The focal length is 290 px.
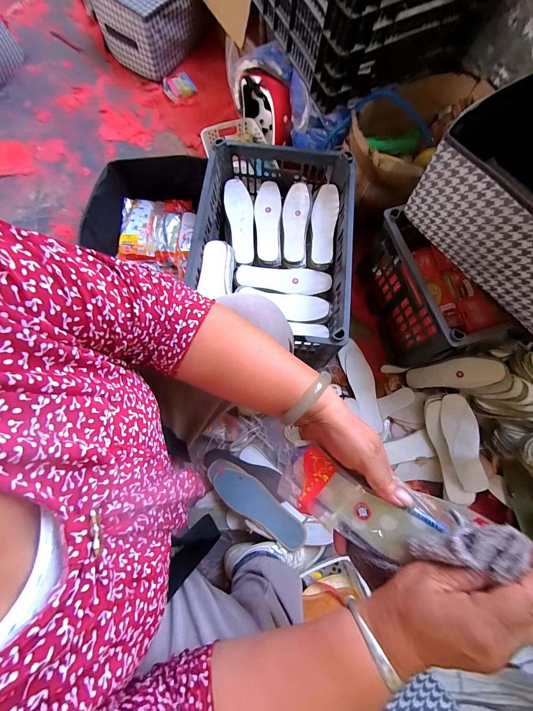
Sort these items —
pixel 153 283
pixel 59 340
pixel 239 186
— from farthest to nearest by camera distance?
pixel 239 186, pixel 153 283, pixel 59 340

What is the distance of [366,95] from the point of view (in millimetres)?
724

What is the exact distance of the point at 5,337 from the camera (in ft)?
0.574

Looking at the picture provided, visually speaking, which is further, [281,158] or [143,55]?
[143,55]

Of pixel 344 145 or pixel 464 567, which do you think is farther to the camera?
pixel 344 145

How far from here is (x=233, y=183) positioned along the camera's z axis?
0.791 m

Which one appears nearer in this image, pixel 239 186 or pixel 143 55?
pixel 239 186

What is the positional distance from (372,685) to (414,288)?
0.653 metres

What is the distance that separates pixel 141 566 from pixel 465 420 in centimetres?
71.4

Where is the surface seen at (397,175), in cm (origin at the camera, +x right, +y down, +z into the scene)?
(32.0, -44.0, 71.5)

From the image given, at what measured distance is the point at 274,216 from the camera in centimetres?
77.7

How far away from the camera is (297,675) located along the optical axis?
0.230m

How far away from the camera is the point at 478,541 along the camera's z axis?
0.227m

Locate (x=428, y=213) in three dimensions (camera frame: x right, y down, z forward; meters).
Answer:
(0.330, -0.289, 0.597)

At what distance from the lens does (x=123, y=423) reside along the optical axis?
259 millimetres

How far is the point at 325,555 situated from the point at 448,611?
0.596 meters

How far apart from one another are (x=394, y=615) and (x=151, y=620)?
0.198 m

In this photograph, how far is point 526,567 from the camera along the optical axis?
20.7cm

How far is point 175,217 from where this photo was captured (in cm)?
94.2

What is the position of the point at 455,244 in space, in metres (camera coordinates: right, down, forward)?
(0.378, -0.222, 0.586)

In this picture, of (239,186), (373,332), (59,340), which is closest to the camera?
(59,340)

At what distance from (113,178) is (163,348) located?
0.836m

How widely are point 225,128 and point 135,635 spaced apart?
49.07 inches
